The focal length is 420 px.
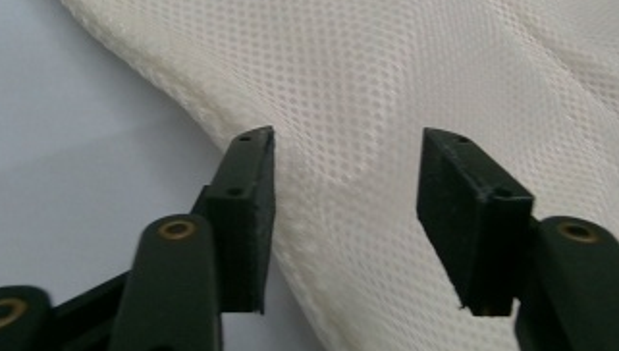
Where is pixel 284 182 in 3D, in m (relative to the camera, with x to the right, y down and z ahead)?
(-0.008, 0.002, 0.141)

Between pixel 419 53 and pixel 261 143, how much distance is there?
122 mm

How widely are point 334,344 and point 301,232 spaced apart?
0.033 meters

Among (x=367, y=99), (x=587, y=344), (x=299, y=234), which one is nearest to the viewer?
(x=587, y=344)

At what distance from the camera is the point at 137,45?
0.146 m

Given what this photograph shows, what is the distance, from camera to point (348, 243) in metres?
0.142

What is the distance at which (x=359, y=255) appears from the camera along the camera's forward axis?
0.141m

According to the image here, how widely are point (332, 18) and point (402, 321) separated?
12.3 cm

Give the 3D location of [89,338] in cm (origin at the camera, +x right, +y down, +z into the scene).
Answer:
(-3.3, 2.5, 6.4)

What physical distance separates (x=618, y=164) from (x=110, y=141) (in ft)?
0.784

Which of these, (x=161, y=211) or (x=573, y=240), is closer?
(x=573, y=240)

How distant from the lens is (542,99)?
214 millimetres

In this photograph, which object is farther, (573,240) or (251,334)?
(251,334)

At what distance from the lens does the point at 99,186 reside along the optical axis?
136mm

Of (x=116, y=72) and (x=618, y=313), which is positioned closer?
(x=618, y=313)

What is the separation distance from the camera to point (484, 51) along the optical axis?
21.0cm

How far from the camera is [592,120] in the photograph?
0.719 ft

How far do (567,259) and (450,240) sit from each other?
2.5cm

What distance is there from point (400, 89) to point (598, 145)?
12.0 cm

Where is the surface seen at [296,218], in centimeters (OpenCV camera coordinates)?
(-0.4, 1.4, 13.4)

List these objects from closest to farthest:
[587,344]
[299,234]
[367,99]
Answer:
[587,344] → [299,234] → [367,99]

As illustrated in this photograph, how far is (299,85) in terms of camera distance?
16.7cm

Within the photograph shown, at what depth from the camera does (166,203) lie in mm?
140
